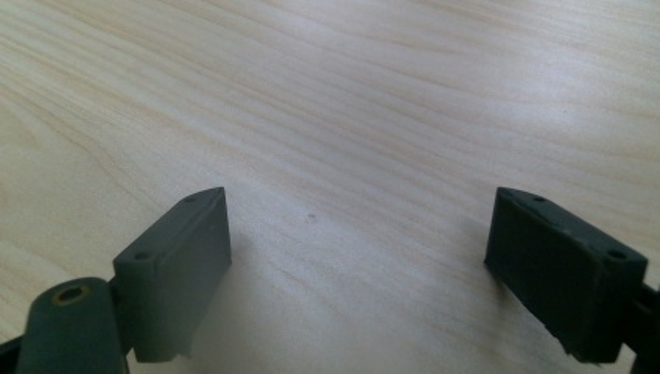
Given the spot at 358,334 and the spot at 620,170, return the one farther from the camera.
the spot at 620,170
Given the spot at 234,237 and the spot at 313,103, return the one farther from the camera.
the spot at 313,103
Say the depth of the spot at 151,178.
115 millimeters
Please tell me the depth of the spot at 469,159 as seen from the camera.
118 millimeters
Where along the depth axis is the spot at 52,253, counting from the camera?
102 millimeters
Distance between the spot at 52,253 and the spot at 469,159 please
138 millimeters
